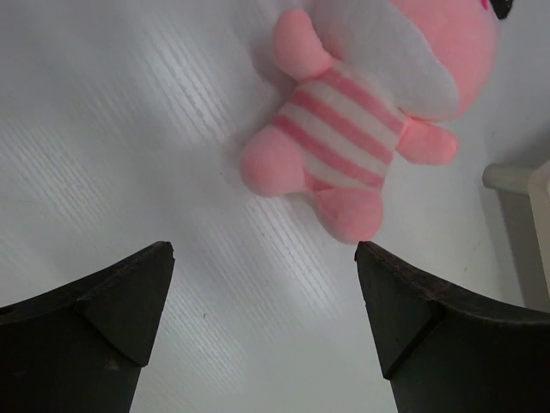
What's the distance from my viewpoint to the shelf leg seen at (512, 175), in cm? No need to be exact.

Roughly 29 centimeters from the viewpoint.

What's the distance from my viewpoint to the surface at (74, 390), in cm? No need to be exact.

Roughly 8 centimeters from the viewpoint.

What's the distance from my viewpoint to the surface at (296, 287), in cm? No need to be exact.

Roughly 28 centimeters from the viewpoint.

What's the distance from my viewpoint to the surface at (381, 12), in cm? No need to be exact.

Roughly 17 centimeters from the viewpoint.

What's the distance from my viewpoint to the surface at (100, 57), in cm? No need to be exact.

Roughly 19 centimeters from the viewpoint.

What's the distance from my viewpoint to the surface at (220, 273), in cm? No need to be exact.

Roughly 25 centimeters from the viewpoint.

